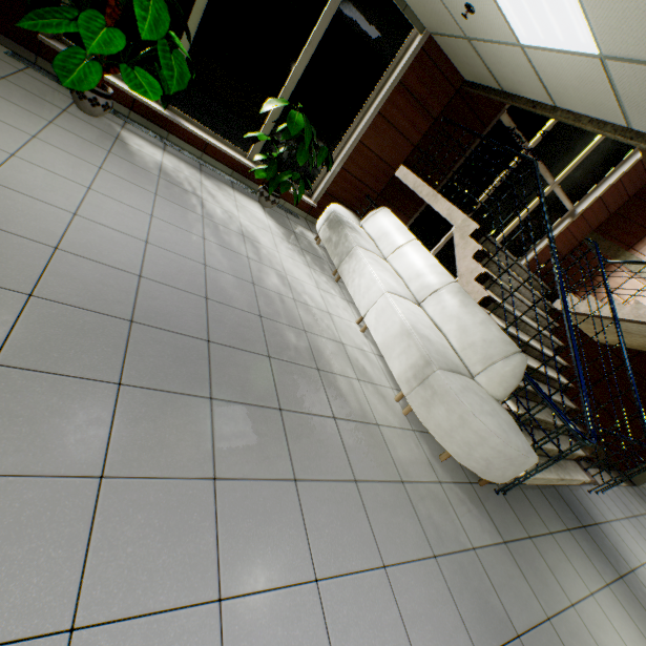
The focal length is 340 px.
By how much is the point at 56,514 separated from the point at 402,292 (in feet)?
12.1

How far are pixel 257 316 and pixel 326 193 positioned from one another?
3917 mm

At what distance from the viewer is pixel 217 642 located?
1.28 metres

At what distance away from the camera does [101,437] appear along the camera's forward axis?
156cm

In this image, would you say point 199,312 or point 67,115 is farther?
point 67,115

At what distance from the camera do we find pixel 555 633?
237 centimetres

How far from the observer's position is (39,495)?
4.22 feet

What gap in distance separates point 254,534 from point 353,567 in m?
0.61

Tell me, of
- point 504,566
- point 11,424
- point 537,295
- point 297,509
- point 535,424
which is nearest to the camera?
point 11,424

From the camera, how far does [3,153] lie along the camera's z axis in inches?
101

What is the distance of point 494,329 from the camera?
353 centimetres

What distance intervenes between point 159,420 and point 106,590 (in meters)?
0.72

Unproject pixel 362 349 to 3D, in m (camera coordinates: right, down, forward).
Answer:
(0.46, 0.30, 3.82)

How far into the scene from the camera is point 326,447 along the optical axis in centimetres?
235

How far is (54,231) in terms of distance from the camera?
2.30 m

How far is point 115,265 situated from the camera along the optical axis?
242cm

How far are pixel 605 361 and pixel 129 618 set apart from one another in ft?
32.2

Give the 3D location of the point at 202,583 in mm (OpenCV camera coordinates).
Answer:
(-493, 1064, 1384)

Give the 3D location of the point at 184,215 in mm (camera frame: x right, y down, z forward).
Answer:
(-1460, -1132, 3567)

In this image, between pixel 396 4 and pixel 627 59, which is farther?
pixel 396 4

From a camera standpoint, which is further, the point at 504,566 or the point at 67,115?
the point at 67,115

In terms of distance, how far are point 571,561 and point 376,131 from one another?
20.4ft

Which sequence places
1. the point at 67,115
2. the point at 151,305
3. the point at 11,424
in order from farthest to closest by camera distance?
the point at 67,115 → the point at 151,305 → the point at 11,424
